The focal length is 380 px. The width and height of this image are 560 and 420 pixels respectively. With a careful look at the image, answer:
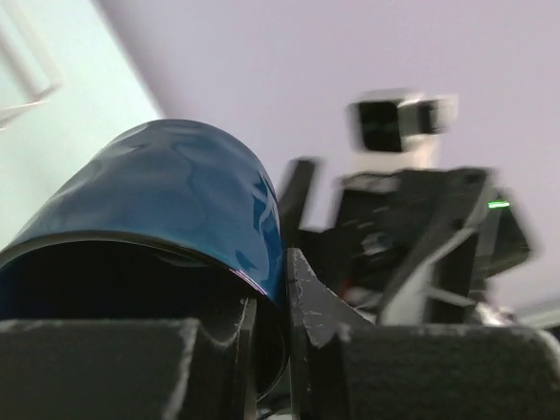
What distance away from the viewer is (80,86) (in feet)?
1.720

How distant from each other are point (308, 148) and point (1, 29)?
0.493m

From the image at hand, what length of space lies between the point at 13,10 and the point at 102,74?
0.429 feet

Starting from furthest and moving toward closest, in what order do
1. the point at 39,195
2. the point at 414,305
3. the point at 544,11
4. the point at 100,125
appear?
the point at 544,11, the point at 100,125, the point at 39,195, the point at 414,305

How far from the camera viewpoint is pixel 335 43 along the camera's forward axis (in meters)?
0.652

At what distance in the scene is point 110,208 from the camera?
3.62 inches

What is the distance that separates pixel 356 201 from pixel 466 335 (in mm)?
250

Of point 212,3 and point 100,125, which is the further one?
point 212,3

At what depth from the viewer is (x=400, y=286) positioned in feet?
0.539

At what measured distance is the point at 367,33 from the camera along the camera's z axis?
2.089 ft

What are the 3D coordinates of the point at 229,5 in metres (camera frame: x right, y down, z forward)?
(-0.090, -0.363, 0.661)

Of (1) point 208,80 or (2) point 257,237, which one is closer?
(2) point 257,237

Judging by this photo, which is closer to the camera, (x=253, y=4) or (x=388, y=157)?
(x=388, y=157)

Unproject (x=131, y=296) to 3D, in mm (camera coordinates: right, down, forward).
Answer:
(-63, 36, 157)

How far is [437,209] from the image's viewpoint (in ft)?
0.692

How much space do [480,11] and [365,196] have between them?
50.9 cm

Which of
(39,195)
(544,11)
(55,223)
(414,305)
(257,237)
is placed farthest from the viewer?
(544,11)

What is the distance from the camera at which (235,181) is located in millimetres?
124

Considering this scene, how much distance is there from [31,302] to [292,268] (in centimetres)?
8.5

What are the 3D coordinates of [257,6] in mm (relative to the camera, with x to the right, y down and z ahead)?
(-40, -357, 653)

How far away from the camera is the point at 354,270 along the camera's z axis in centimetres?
25.2

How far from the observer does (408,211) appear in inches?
9.64
